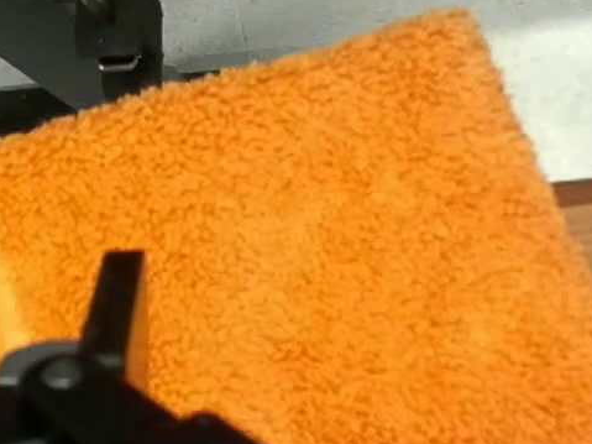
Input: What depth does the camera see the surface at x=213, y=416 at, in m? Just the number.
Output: 0.100
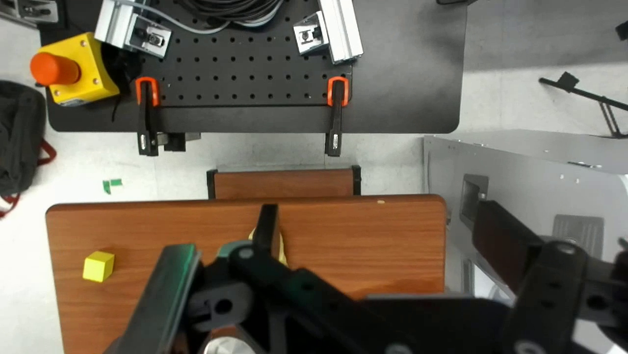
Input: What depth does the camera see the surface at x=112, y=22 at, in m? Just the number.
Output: 0.467
